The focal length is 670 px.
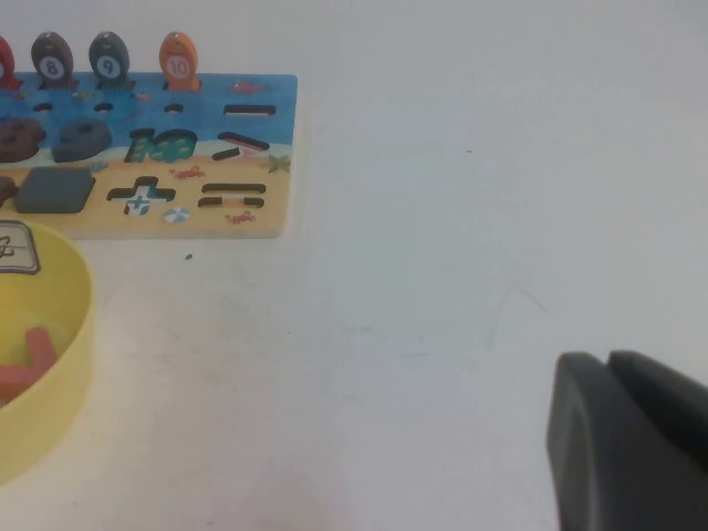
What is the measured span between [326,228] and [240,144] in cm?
8.5

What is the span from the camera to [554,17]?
0.544 metres

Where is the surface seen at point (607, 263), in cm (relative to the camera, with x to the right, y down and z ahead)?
(12.6, -0.4, 32.2)

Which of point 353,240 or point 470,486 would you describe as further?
point 353,240

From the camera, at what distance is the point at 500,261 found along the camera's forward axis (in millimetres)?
324

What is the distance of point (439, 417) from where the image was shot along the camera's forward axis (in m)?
0.257

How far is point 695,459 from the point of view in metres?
0.079

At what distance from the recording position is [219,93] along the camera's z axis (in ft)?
1.405

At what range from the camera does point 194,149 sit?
37.9cm

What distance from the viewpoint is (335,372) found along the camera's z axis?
0.899 feet

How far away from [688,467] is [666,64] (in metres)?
0.479

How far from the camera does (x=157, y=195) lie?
0.351 metres

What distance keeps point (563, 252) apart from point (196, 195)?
0.190 meters

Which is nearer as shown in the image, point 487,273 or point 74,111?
point 487,273

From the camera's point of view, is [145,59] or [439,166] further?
[145,59]

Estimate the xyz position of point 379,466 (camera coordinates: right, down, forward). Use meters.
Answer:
(0.013, 0.070, 0.242)

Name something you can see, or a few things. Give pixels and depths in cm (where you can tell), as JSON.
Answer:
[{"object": "board", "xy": [272, 149], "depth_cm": 38.5}, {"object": "yellow bowl", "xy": [69, 331]}]

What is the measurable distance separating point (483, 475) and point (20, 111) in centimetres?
33.8
